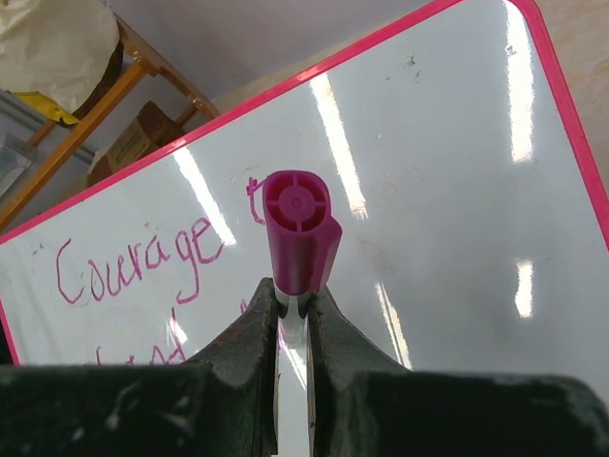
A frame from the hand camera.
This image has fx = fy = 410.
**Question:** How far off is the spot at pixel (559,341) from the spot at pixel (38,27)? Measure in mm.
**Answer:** I get 508 millimetres.

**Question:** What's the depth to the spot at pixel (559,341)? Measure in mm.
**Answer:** Its depth is about 165 millimetres.

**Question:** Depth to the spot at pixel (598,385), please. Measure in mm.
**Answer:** Depth: 162 millimetres.

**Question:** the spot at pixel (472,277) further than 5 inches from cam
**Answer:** yes

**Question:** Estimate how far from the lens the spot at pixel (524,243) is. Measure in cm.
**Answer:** The camera is 16.8 centimetres from the spot at pixel (524,243).

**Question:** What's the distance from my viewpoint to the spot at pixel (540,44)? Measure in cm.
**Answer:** Roughly 16.0 centimetres.

